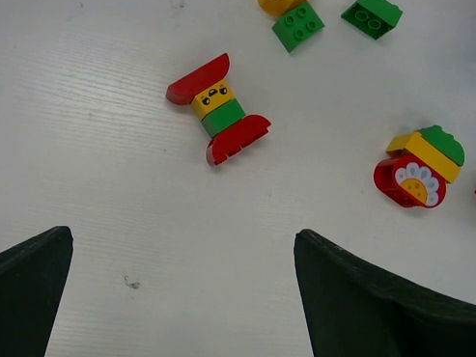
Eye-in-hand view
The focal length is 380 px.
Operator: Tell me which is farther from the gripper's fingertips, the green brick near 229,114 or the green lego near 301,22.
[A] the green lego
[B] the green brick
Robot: [A] the green lego
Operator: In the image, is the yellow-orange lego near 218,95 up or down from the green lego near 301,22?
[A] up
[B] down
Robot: [B] down
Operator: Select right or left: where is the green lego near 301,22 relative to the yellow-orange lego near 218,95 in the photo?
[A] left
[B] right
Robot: [B] right
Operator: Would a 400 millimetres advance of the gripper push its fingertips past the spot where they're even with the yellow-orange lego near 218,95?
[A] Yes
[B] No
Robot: [A] Yes
